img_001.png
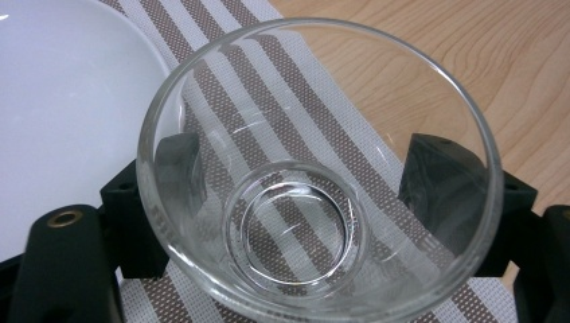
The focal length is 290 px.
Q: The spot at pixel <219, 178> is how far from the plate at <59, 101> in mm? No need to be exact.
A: 103mm
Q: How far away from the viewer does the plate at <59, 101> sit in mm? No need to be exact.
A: 157mm
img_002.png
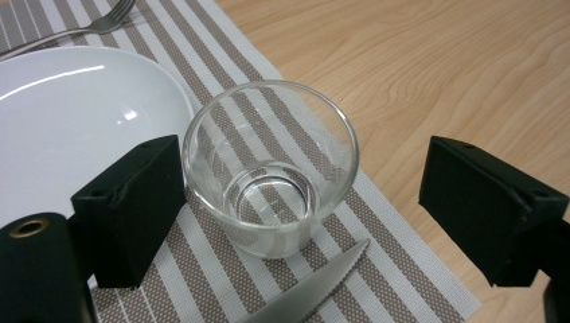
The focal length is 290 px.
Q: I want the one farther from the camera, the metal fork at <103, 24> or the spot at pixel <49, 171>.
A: the metal fork at <103, 24>
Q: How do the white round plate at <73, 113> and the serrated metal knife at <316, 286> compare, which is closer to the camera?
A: the serrated metal knife
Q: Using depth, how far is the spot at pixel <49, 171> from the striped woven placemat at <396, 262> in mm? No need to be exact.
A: 245mm
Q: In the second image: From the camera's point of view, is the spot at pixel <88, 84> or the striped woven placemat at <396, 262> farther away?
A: the spot at pixel <88, 84>
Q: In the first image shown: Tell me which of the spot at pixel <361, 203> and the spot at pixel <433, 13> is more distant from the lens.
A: the spot at pixel <433, 13>
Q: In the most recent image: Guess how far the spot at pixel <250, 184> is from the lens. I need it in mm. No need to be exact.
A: 204mm
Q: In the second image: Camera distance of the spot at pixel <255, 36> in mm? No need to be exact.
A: 281mm
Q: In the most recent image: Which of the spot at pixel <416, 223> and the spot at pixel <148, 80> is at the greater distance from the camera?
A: the spot at pixel <148, 80>
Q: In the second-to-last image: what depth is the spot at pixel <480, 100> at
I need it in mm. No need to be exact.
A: 178mm
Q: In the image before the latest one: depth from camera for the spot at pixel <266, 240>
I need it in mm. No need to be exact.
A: 132mm
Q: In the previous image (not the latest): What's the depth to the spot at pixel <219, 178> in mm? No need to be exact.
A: 135mm
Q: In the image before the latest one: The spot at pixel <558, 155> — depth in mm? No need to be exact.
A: 168mm
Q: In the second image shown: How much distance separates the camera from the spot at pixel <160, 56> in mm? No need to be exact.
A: 264mm
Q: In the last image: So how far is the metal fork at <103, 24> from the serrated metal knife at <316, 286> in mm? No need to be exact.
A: 299mm
